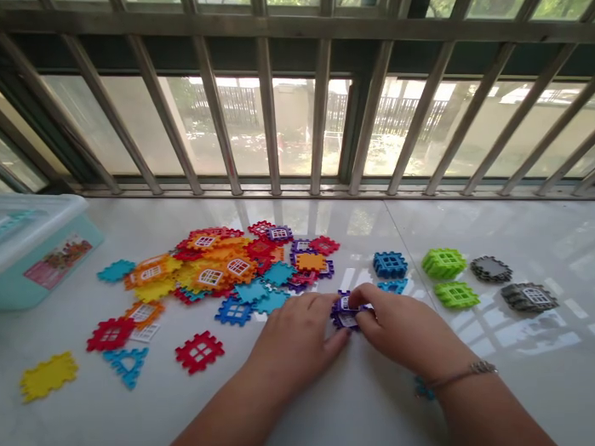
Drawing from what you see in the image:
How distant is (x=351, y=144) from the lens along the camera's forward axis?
1.998 feet

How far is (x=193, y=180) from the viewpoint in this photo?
647mm

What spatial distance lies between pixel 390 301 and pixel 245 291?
0.231 meters

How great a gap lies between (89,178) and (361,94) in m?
0.715

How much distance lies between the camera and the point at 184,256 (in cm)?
48.3

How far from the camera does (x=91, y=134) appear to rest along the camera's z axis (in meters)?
1.799

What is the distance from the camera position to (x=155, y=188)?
2.192 feet

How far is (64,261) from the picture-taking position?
470 millimetres

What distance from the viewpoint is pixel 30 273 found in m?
0.415

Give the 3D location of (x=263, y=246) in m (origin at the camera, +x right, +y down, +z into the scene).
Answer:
(-0.065, 0.062, 0.522)

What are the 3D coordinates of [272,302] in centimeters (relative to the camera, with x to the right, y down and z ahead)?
(-3.9, 16.8, 42.6)

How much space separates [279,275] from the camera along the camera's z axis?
0.458 meters

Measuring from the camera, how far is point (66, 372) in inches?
13.82

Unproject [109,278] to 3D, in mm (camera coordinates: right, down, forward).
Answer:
(-323, 127, 471)

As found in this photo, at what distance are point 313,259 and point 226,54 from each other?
516mm
